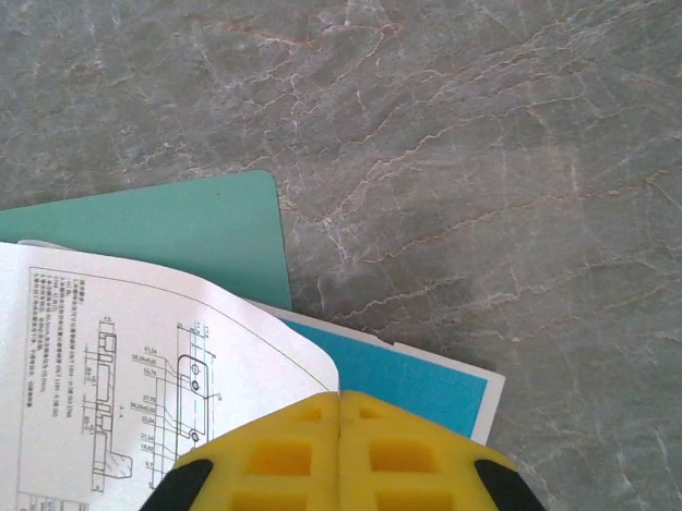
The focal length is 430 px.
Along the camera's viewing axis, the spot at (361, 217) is 0.170 m out.
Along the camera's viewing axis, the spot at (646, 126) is 0.151 m out.
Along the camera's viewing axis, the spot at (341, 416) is 0.077 m out.
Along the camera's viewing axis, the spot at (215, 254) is 0.180 m out.
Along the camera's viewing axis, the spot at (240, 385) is 0.161 m out.
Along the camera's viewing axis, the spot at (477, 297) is 0.164 m out.
